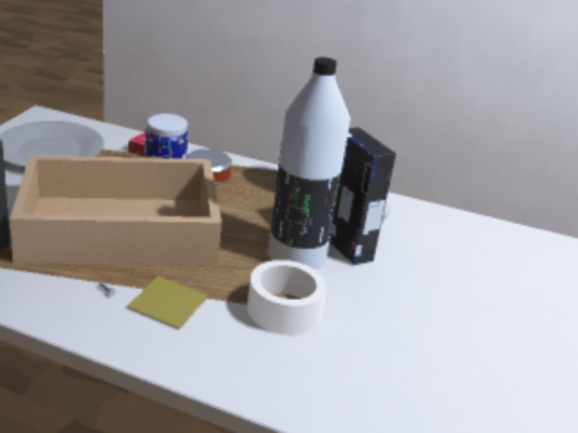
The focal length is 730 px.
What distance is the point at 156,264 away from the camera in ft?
3.489

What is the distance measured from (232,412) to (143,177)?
484 millimetres

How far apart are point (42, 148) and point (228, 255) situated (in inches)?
18.44

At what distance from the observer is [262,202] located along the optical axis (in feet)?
4.130

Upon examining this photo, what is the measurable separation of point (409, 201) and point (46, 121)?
71.0 cm

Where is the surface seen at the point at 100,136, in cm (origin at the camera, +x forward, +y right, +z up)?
(136.6, -36.3, 15.4)

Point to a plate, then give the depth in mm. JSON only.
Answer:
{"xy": [49, 141], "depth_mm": 1354}

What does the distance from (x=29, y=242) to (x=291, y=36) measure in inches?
32.05

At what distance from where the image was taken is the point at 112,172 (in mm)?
1177

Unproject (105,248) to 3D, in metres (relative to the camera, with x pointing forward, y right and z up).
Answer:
(1.034, -0.265, -0.047)

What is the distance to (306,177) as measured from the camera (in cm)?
101.8

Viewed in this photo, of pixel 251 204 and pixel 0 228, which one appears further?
pixel 251 204

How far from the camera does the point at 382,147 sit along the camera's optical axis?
1066 millimetres

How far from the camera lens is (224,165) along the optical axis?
50.68 inches

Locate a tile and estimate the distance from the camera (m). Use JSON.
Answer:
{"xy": [168, 302], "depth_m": 0.988}

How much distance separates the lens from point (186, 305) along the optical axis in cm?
98.7

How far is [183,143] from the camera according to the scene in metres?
1.227
